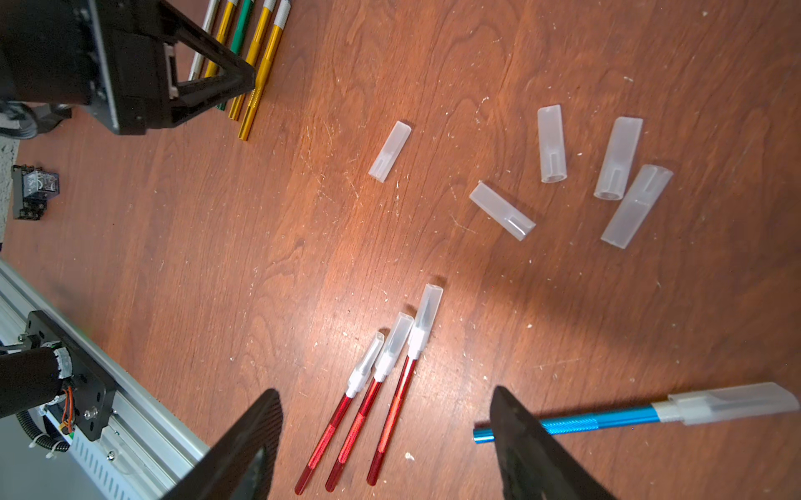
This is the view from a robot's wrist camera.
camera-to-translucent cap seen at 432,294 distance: 18.3 cm
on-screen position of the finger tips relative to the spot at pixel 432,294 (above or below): below
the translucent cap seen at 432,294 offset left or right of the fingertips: right 2.8 cm
